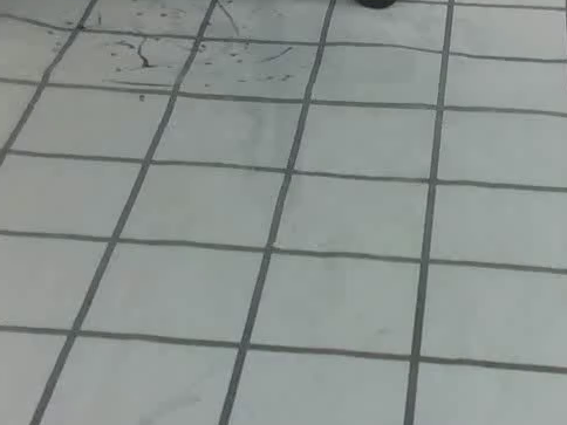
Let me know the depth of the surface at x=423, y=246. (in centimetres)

about 29.7 centimetres

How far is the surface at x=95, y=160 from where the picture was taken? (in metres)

about 0.341 metres

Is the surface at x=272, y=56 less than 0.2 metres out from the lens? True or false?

false

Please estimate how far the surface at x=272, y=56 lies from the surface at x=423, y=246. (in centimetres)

about 11.5 centimetres

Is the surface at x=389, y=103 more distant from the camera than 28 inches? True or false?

false

